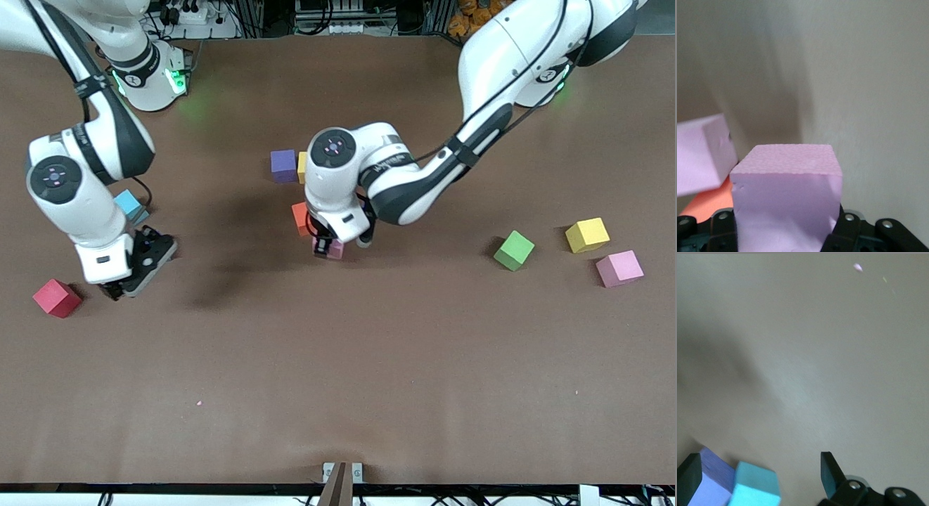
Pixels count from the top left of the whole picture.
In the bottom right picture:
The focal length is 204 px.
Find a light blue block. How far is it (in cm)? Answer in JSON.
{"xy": [757, 485], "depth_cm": 27.3}
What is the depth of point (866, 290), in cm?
30.4
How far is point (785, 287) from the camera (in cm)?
28.9
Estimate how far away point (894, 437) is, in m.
0.339
